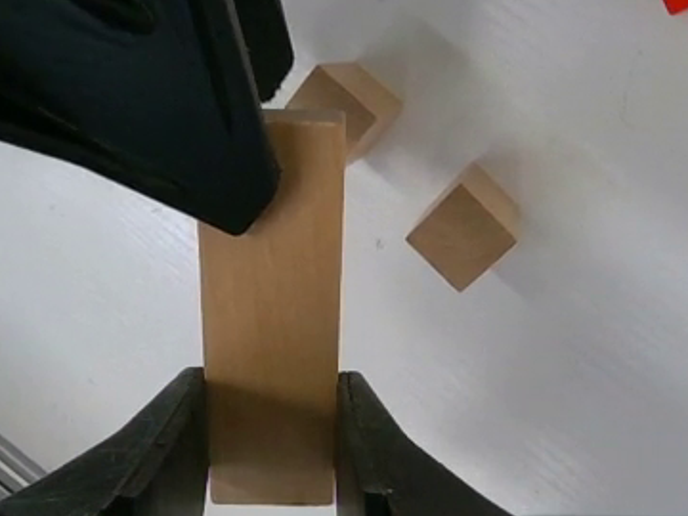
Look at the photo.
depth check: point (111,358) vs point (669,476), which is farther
point (111,358)
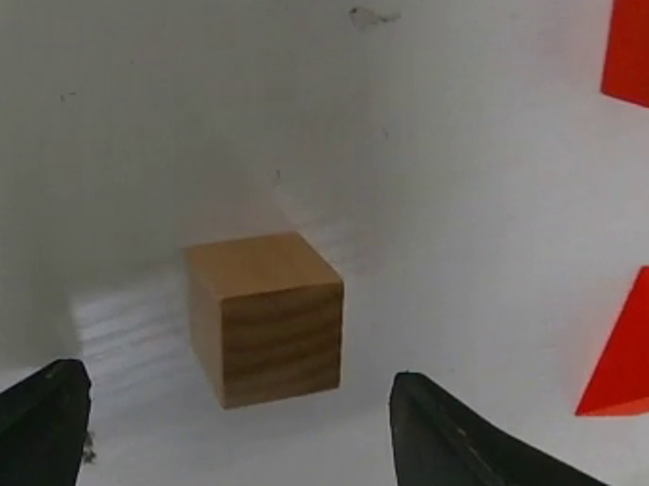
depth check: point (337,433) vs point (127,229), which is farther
point (337,433)
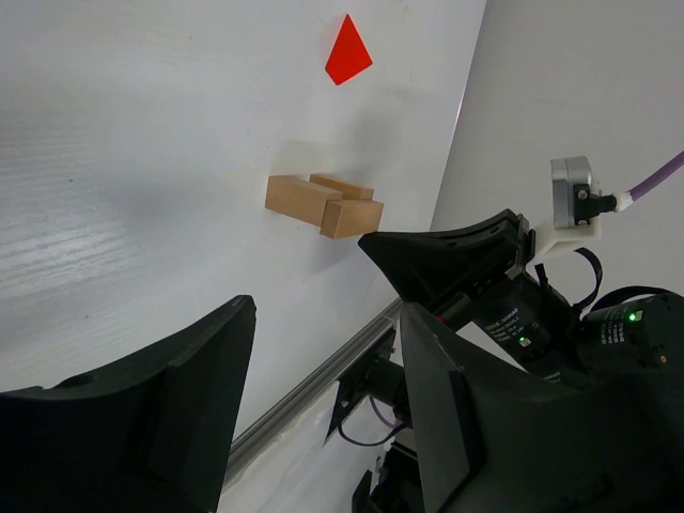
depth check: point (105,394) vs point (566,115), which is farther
point (566,115)
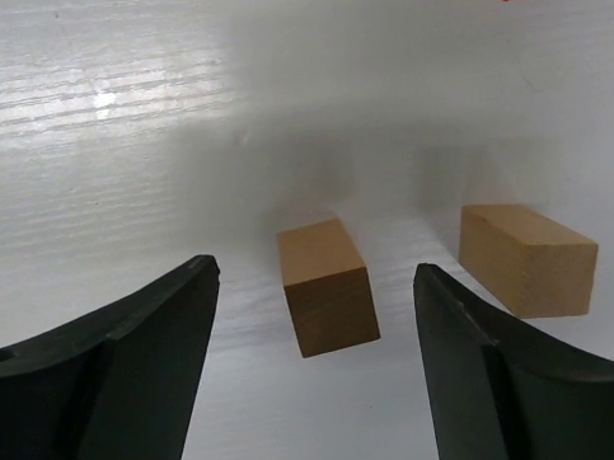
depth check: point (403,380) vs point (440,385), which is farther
point (403,380)
